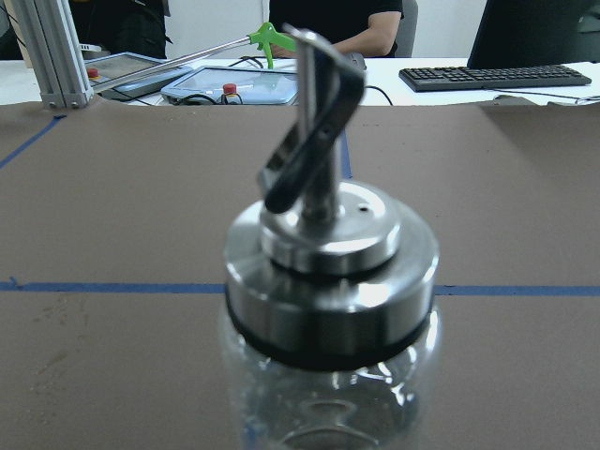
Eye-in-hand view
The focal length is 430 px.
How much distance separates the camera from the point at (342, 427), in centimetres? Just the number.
17.7
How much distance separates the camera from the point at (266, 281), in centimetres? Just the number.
14.6
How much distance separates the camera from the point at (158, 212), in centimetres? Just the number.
41.6
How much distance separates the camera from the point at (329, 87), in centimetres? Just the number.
12.7
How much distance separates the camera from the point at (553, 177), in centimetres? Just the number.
46.9
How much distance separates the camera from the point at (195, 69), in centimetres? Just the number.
108.2
